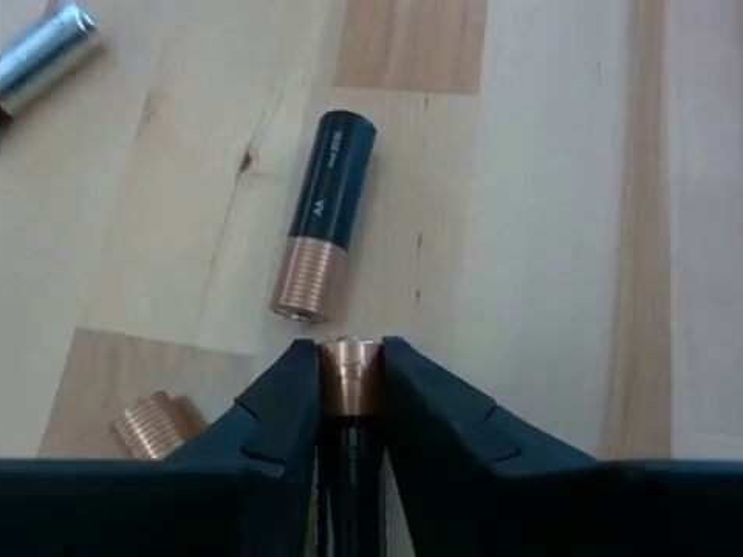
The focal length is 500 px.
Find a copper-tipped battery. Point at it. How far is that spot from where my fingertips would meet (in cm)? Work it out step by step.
Where the fingertips would meet: pixel (349, 372), depth ≈ 11.0 cm
Copper-tipped battery: pixel (315, 260), depth ≈ 9.9 cm
Ahead = object depth - fingertip depth = 9.9 - 11.0 = -1.1 cm
Right of the fingertips ≈ -0.8 cm
Down from the fingertips ≈ -2.4 cm
Distance = √(ahead² + right² + down²) = √((-1.1)² + (-0.8)² + (-2.4)²) = 2.8 cm
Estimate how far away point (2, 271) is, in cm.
11.7
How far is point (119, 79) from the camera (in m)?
0.12
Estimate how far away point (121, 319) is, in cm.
11.0
